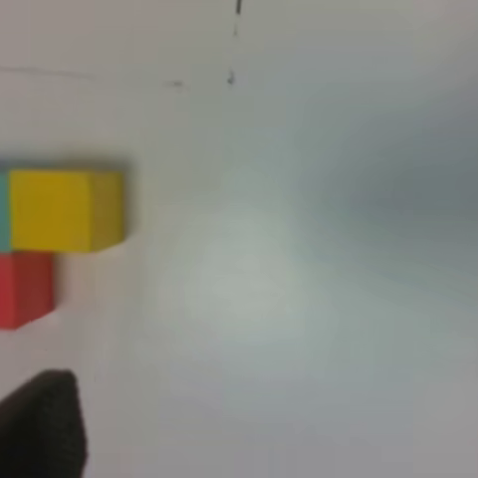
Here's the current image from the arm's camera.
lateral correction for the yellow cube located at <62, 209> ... Left.
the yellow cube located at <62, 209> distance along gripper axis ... 17.3 centimetres.
